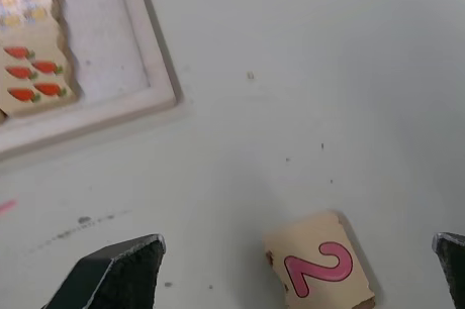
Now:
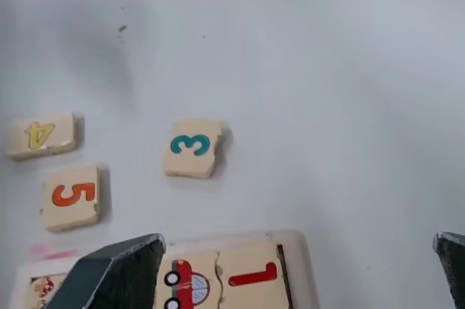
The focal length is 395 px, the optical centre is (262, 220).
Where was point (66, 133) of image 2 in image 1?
out of view
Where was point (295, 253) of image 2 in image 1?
out of view
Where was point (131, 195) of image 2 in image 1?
out of view
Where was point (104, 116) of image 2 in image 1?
out of view
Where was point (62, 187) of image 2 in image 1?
out of view
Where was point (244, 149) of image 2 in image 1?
out of view
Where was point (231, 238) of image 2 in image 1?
out of view
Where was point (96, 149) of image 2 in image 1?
out of view
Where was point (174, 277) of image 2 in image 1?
out of view
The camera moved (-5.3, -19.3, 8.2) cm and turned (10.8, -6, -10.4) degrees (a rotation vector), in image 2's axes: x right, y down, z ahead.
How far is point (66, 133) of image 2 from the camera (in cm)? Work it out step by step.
Match in image 1: out of view, so can't triangulate
Estimated depth ≈ 21.3 cm
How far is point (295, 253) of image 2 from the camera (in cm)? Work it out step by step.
Match in image 1: out of view, so can't triangulate
Estimated depth ≈ 17.4 cm
